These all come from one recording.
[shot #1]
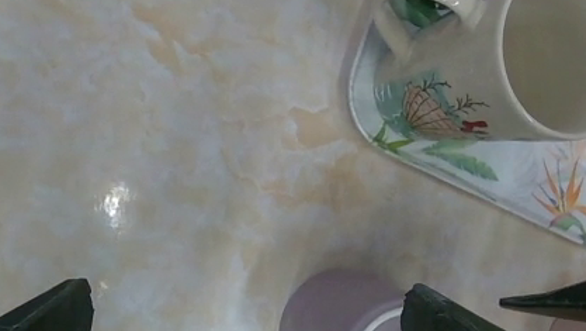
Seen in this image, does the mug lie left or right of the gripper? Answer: right
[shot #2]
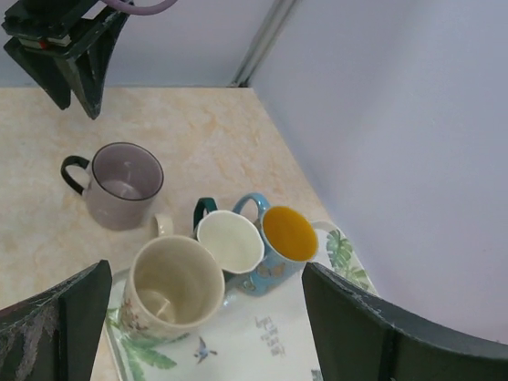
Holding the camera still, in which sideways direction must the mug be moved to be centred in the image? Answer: right
